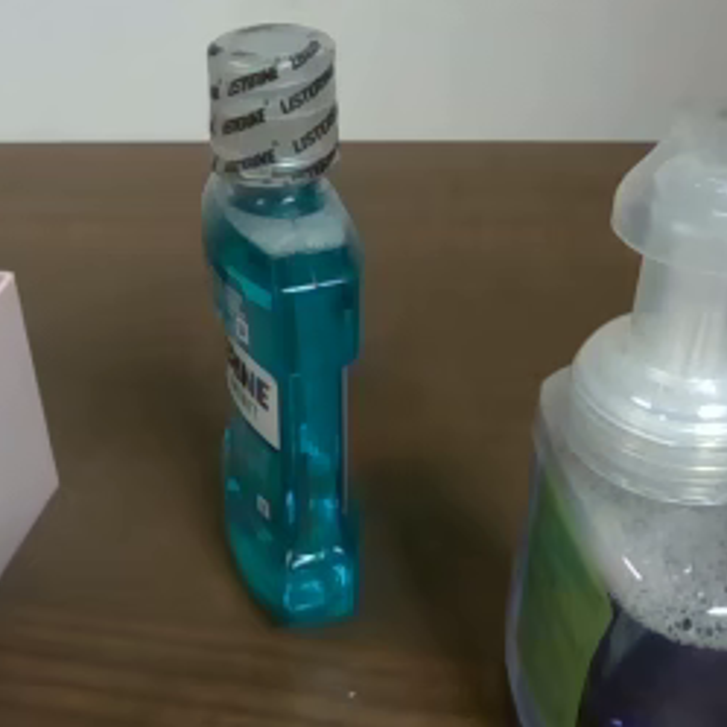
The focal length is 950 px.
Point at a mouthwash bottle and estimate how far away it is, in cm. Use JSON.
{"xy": [284, 252], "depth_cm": 22.7}
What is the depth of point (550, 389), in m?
0.21
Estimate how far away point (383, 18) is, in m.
0.58
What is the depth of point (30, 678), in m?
0.28
